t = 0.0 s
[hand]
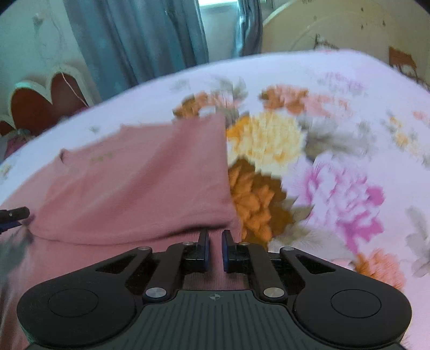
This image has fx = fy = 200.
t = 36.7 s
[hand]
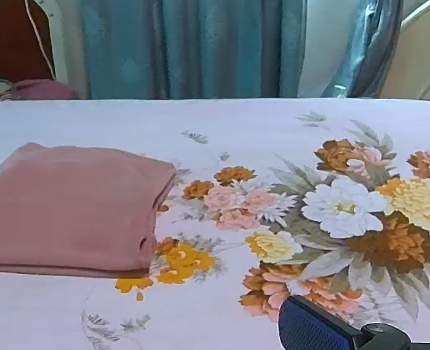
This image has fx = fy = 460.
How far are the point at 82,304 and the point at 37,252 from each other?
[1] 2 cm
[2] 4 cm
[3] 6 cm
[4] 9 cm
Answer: [4] 9 cm
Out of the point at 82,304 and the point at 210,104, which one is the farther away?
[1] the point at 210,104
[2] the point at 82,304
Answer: [1] the point at 210,104
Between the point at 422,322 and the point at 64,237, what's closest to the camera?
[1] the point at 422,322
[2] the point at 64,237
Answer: [1] the point at 422,322
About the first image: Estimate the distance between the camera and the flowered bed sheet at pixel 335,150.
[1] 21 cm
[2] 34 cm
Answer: [1] 21 cm
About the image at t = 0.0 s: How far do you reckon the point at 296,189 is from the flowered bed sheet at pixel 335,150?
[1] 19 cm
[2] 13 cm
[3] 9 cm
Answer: [3] 9 cm
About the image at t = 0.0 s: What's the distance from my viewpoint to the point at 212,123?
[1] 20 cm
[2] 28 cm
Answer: [2] 28 cm
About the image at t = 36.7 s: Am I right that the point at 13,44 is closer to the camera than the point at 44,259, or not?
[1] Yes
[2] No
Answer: [2] No
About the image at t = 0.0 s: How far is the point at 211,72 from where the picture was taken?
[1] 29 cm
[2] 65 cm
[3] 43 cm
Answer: [3] 43 cm
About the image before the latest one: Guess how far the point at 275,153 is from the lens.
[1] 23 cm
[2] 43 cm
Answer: [1] 23 cm
